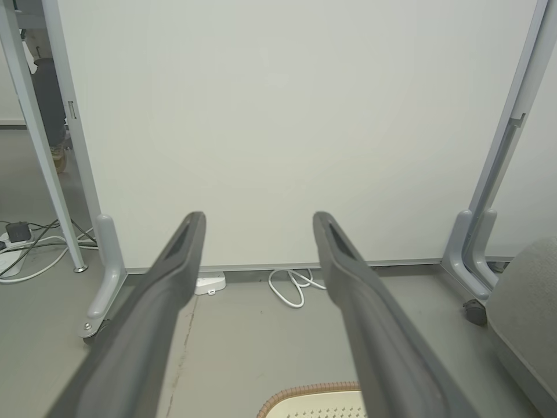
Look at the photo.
Guess how far the spot at pixel [22, 253] is from the lens. Measure in millimetres.

Its depth is about 882mm.

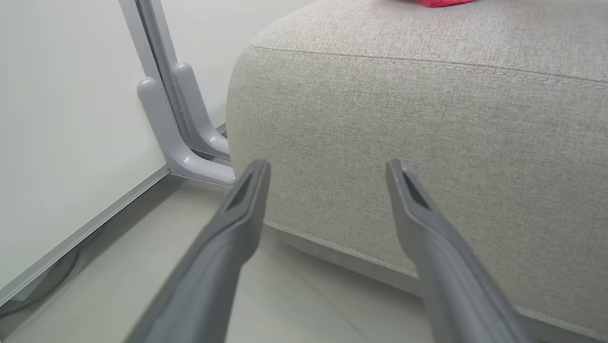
Guess how far the spot at pixel [26, 225] is from the lens. Measure in millimetres.

Its depth is about 423mm.

